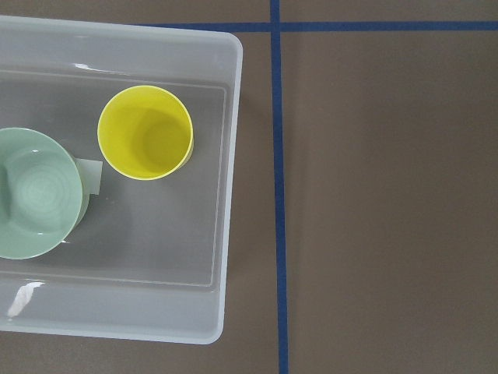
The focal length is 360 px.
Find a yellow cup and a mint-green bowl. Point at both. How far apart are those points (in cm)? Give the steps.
Yellow cup: at (145, 130), depth ≈ 36.3 cm
Mint-green bowl: at (42, 202), depth ≈ 36.8 cm
Offset in the image plane ≈ 12.9 cm
Depth offset = 36.8 - 36.3 = 0.5 cm
Straight-line distance = √(offset in the image plane² + depth offset²) = √(12.9² + 0.5²) = 12.9 cm
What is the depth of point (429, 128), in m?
0.38
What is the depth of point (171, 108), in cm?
33.2
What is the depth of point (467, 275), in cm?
38.4
